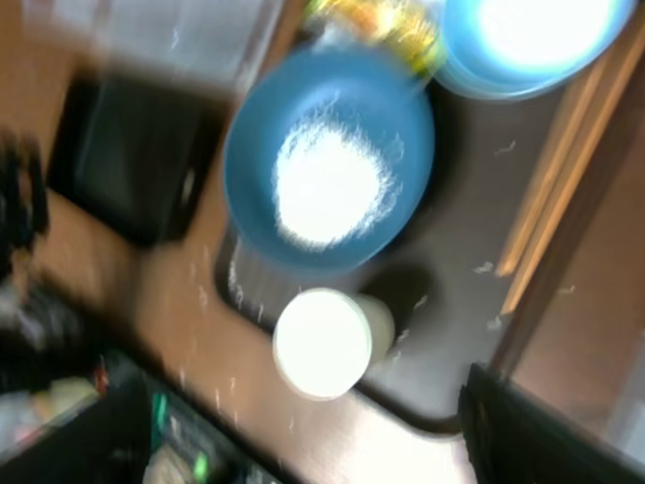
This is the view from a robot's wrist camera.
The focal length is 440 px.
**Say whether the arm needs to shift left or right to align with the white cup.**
Confirmed: right.

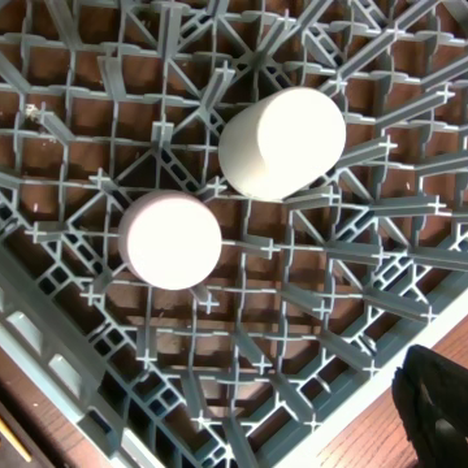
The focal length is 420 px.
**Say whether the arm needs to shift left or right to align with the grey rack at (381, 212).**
Confirmed: right.

